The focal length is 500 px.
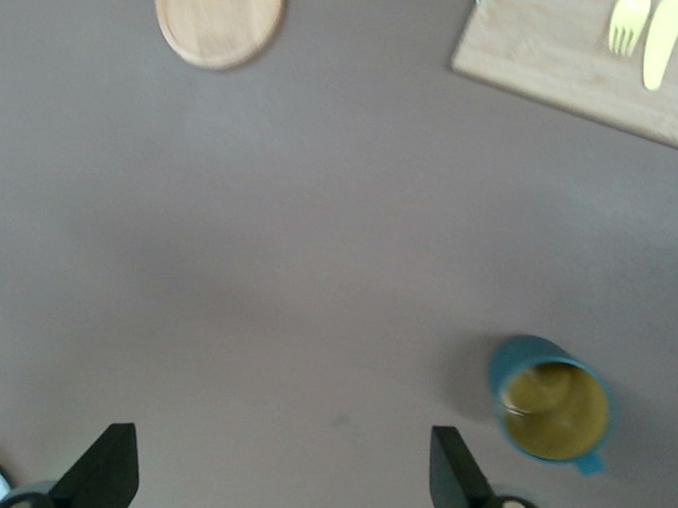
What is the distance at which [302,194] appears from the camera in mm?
506

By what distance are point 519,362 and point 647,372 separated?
0.15m

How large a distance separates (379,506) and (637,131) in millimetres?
427

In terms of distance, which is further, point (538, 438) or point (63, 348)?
point (63, 348)

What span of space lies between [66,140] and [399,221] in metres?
0.39

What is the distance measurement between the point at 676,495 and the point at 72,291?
64.5 centimetres

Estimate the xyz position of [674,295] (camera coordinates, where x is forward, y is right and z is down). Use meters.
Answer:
(0.448, 0.295, 0.037)

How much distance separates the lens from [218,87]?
0.52 metres

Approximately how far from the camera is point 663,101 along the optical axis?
0.43 metres

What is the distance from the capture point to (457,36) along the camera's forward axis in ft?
1.55

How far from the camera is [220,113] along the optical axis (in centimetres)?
51.9

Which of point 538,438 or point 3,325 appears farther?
point 3,325

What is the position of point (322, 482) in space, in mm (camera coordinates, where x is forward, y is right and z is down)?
(513, -17, 240)

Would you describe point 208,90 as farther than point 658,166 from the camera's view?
Yes

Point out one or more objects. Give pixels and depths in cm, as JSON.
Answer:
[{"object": "cup", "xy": [548, 402], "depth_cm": 45.4}, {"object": "bamboo cutting board", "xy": [541, 44], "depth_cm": 44.5}, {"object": "wooden rack", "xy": [218, 5], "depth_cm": 50.5}]

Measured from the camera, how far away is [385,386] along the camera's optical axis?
0.50 metres

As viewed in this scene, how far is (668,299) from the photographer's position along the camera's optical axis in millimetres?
449

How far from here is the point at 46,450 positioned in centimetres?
57.7
